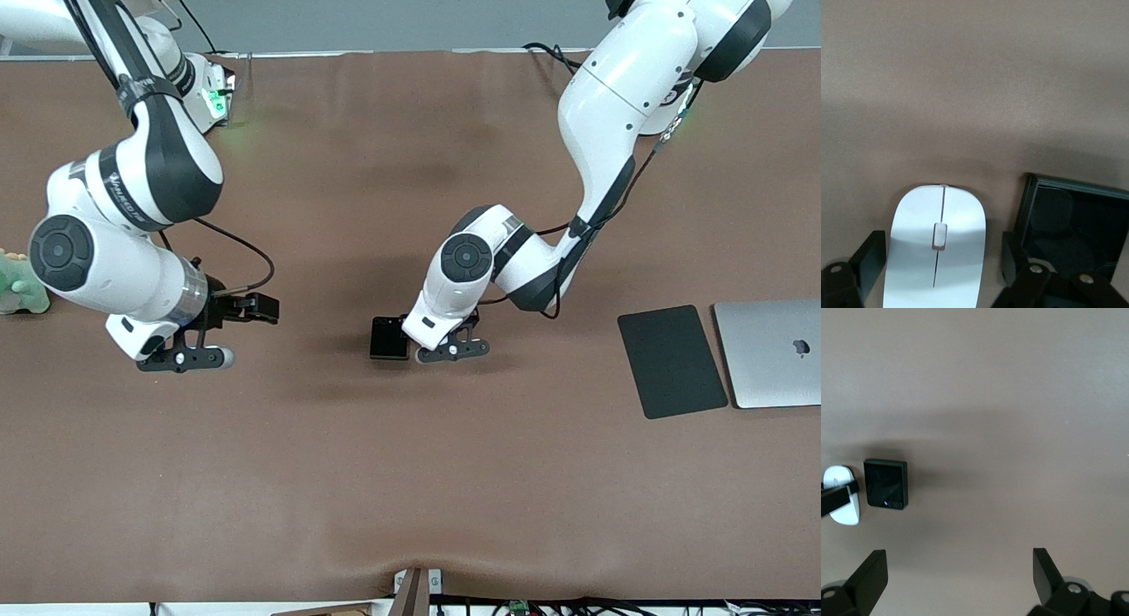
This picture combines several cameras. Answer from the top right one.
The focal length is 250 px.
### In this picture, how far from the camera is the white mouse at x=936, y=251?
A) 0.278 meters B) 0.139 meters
B)

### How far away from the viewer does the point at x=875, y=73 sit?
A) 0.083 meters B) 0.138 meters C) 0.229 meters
B)

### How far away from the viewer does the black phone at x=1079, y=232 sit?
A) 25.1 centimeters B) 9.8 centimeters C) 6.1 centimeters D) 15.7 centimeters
D)

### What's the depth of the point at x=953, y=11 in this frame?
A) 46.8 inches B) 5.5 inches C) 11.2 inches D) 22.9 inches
B)

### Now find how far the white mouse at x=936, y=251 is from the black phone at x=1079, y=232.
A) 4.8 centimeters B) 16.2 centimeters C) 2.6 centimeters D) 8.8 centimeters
D)

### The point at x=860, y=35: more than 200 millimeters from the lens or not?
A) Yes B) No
B)

